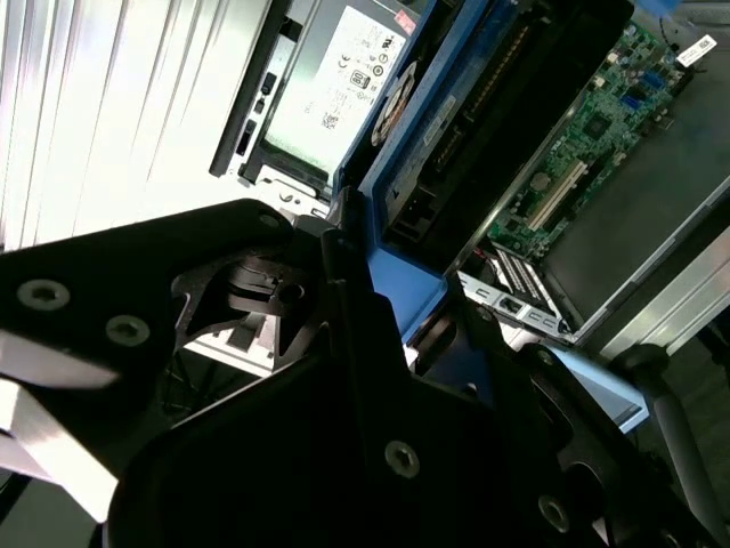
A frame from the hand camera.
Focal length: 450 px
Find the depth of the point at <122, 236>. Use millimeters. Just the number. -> 82
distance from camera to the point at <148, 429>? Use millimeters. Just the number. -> 67
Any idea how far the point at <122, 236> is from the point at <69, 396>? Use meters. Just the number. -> 0.030
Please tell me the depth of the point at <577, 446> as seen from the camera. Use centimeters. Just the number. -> 10.5
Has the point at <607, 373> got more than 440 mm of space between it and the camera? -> Yep
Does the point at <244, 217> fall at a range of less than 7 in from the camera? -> Yep
